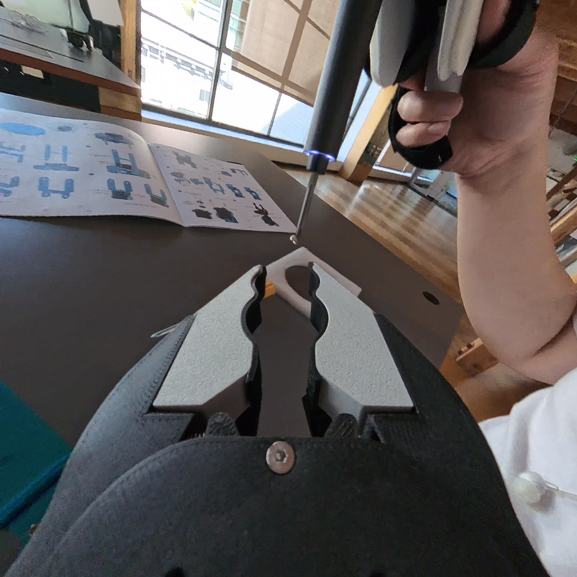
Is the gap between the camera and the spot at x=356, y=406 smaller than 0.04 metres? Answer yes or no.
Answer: No.
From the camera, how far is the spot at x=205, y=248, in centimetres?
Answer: 31.7 centimetres.
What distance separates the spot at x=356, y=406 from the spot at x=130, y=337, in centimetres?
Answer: 19.9 centimetres.
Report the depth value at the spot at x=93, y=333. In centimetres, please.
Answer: 18.9 centimetres.
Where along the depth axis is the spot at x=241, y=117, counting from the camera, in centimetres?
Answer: 388.4 centimetres.
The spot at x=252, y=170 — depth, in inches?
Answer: 24.0 inches.
